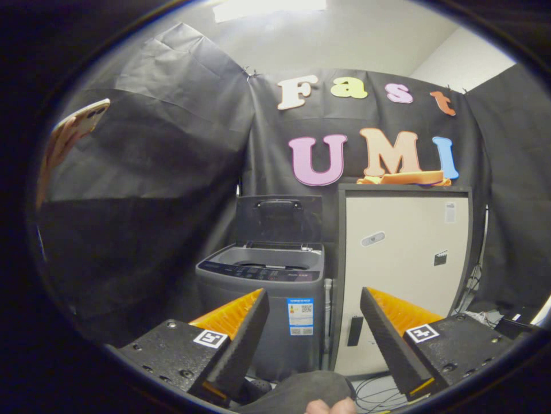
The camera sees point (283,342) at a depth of 40.3cm.
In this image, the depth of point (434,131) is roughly 71.1cm.
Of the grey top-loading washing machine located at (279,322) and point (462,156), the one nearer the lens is the grey top-loading washing machine located at (279,322).
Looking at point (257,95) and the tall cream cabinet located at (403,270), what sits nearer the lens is the tall cream cabinet located at (403,270).
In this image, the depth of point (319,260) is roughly 54.5cm.
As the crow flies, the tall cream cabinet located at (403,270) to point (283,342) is 40.1cm.
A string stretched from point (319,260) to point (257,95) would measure 112.1cm.
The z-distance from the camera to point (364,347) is 35.8cm.
